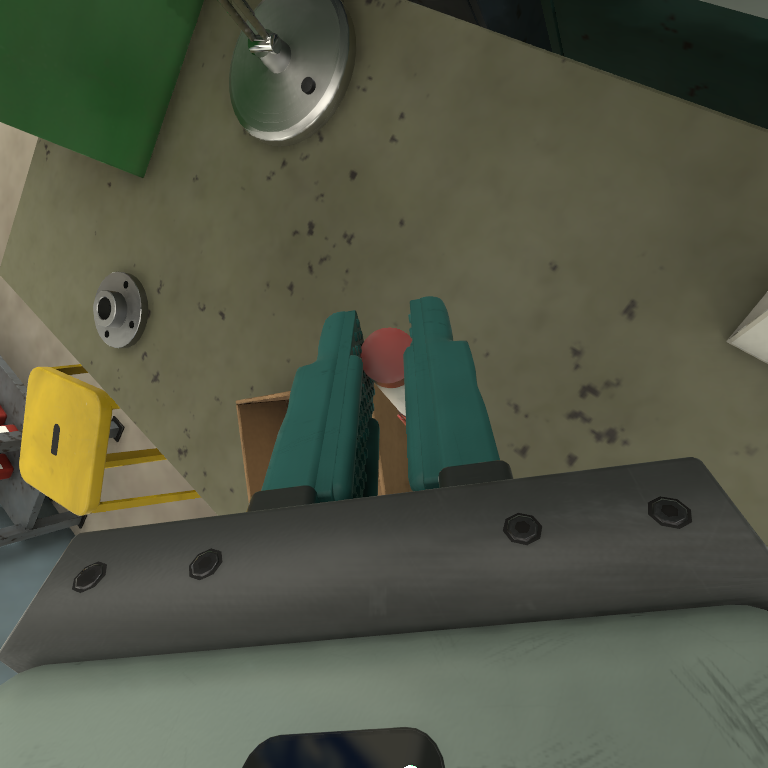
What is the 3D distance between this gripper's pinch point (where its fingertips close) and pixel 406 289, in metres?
0.334

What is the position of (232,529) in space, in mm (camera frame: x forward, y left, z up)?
(69, 22, -21)

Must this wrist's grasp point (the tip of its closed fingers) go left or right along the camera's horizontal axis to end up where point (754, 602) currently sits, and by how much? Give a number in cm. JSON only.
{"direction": "right", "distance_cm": 3.7}

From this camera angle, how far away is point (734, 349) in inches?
13.90

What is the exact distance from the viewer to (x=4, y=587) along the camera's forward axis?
1776 millimetres

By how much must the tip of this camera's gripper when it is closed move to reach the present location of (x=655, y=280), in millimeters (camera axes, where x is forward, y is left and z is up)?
(222, -216, 70)

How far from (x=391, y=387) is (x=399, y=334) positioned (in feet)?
0.055

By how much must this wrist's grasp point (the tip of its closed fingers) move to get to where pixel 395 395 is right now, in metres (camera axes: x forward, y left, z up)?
(0.006, -0.002, -0.018)

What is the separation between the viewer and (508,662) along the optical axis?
0.047m

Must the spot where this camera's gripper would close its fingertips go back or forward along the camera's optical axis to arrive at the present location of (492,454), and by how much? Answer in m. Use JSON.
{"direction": "back", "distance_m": 0.069}

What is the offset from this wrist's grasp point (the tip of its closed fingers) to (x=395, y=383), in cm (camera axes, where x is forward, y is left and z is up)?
(-1.4, -0.1, -1.4)

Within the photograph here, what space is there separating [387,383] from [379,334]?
15mm

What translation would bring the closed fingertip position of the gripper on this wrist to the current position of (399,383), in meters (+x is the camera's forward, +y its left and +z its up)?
(-0.012, -0.002, -0.014)

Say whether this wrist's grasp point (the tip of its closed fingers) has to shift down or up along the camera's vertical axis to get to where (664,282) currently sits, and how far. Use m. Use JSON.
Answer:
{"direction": "up", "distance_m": 0.067}

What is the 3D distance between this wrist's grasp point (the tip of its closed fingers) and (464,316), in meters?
0.310

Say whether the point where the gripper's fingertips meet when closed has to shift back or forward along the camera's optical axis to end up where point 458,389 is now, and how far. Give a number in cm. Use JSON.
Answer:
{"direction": "back", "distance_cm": 5.1}

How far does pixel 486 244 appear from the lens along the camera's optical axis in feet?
1.434

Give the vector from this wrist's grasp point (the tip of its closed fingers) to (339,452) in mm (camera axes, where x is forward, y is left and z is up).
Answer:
(-59, 11, -27)

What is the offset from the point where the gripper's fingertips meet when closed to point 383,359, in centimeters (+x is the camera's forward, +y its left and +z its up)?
(-1.4, 0.2, -0.6)

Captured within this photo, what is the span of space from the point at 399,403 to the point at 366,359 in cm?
4.3
